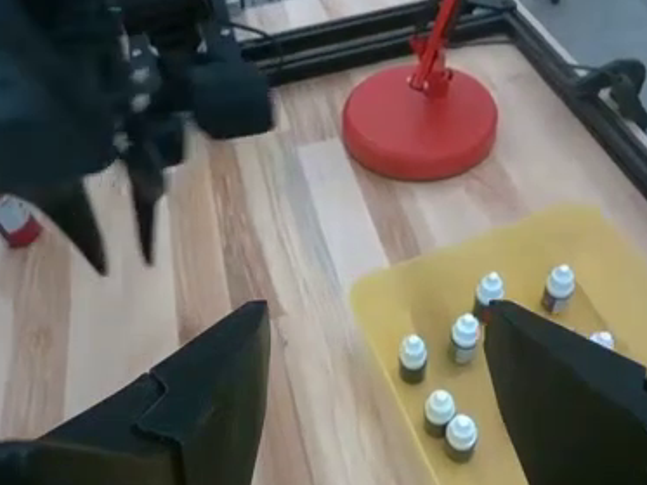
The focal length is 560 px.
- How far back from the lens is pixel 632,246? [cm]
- 44.4 cm
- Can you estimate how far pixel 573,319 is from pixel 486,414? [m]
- 0.101 m
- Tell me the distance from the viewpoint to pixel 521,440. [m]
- 0.092 m
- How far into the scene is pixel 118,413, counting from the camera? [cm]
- 6.6 cm
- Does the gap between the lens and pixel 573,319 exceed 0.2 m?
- yes
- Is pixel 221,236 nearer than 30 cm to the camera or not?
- no
